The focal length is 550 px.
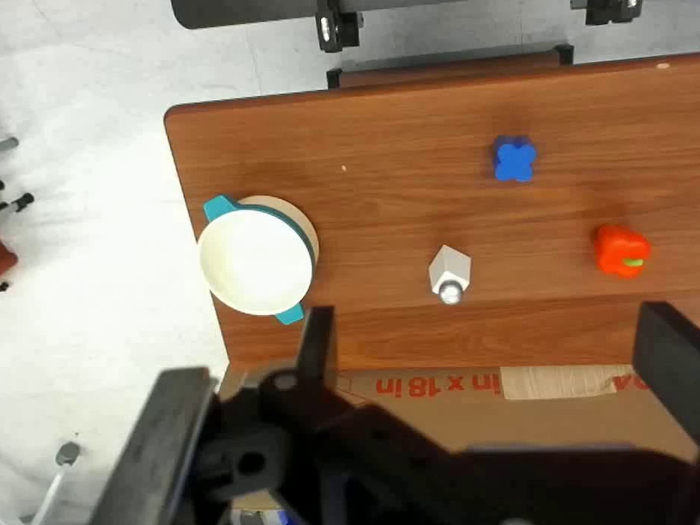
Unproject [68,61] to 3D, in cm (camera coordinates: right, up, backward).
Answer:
(-64.6, 46.5, -133.1)

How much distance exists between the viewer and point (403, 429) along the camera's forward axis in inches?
3.65

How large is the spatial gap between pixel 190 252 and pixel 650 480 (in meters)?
1.511

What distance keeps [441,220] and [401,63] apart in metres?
0.707

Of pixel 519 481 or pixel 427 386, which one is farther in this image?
pixel 427 386

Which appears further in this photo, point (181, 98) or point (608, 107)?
point (181, 98)

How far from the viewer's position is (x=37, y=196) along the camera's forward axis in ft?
4.996

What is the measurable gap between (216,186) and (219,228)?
0.058 meters

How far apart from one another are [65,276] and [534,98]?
58.95 inches

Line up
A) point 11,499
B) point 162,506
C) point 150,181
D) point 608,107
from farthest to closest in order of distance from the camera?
point 11,499 → point 150,181 → point 608,107 → point 162,506

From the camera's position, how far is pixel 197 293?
62.28 inches

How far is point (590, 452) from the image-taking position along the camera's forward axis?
0.095 m

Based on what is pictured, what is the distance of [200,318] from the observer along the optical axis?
162.5cm

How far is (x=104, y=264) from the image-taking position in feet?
5.217

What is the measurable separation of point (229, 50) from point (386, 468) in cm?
130.0

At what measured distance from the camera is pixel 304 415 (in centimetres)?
10.5

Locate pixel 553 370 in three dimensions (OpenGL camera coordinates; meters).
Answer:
(0.254, -0.135, -0.674)

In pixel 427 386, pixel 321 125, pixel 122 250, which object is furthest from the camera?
pixel 122 250

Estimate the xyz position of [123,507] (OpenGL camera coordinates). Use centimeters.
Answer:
(-3.3, -3.6, -8.4)

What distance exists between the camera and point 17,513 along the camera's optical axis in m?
2.204

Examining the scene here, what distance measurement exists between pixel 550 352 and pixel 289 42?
896 millimetres

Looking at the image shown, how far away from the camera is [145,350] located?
1717 mm

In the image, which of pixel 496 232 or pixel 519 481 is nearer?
pixel 519 481
